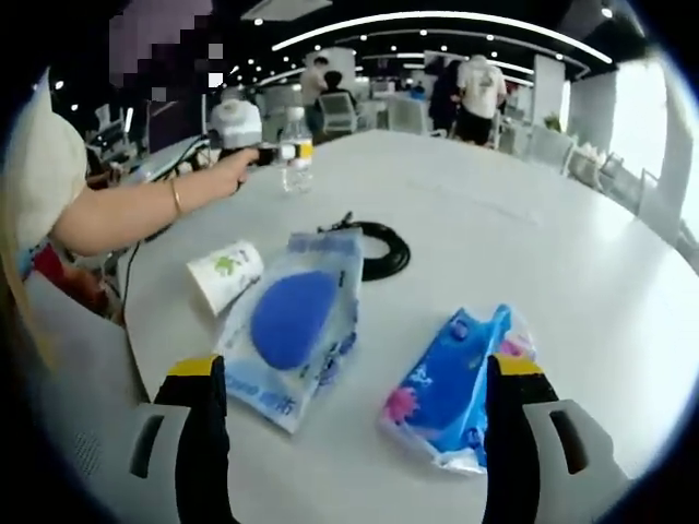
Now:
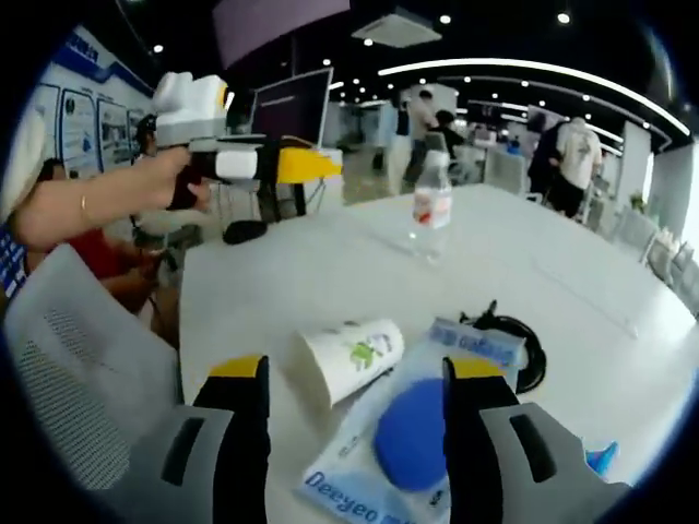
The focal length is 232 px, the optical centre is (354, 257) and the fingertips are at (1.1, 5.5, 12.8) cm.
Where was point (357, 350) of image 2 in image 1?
[220, 263]
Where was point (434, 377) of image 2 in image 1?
[289, 275]
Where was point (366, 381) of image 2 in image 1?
[238, 289]
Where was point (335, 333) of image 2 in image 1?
[206, 256]
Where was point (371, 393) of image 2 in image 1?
[244, 298]
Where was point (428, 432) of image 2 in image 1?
[290, 318]
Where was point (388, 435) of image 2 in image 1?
[260, 327]
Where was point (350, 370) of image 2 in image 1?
[217, 278]
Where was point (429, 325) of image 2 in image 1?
[288, 241]
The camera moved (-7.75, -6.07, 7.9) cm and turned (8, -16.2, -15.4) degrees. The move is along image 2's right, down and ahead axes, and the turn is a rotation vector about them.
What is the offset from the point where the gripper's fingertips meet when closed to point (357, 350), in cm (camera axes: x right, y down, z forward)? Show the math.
Same point in image 1: (220, 263)
Lens distortion: too large to triangulate
Estimated depth ≈ 16.2 cm
Right of the camera ≈ 0.2 cm
Down from the camera ≈ 6.9 cm
Offset = (right, down, depth) - fingertips = (0.2, 6.9, 16.2) - (1.1, 5.5, 12.8) = (-0.9, 1.4, 3.4) cm
Between the fingers? no
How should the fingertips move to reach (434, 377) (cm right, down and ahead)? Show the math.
Same point in image 1: (289, 275)
Lens distortion: too large to triangulate
Estimated depth ≈ 17.9 cm
Right of the camera ≈ 7.1 cm
Down from the camera ≈ 10.7 cm
Offset = (right, down, depth) - fingertips = (7.1, 10.7, 17.9) - (1.1, 5.5, 12.8) = (6.0, 5.2, 5.1) cm
Between the fingers? no
